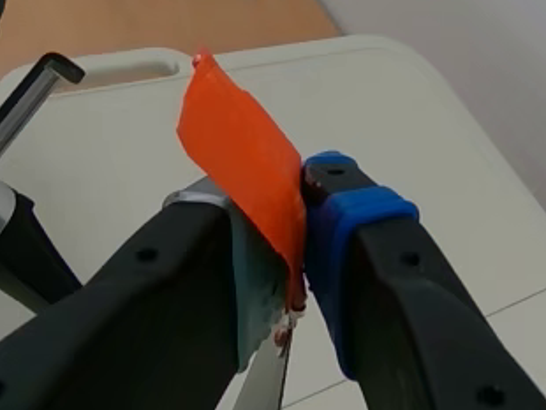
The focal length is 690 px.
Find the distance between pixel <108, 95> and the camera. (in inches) Pixel <108, 95> is at a depth of 19.3 inches.
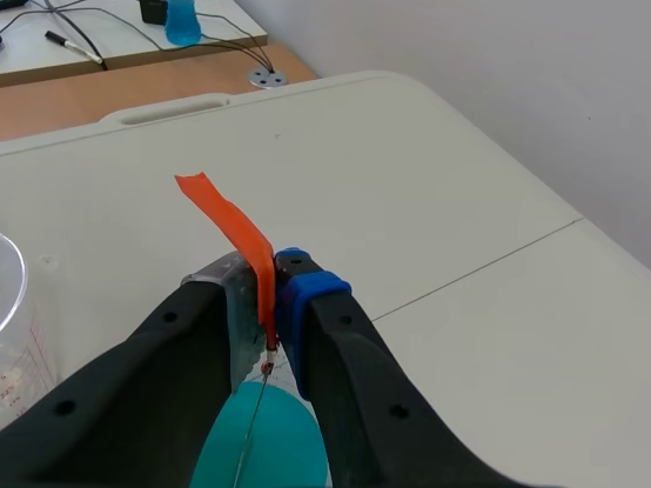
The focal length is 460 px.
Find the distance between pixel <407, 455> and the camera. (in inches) Pixel <407, 455> is at a depth of 2.3 inches.
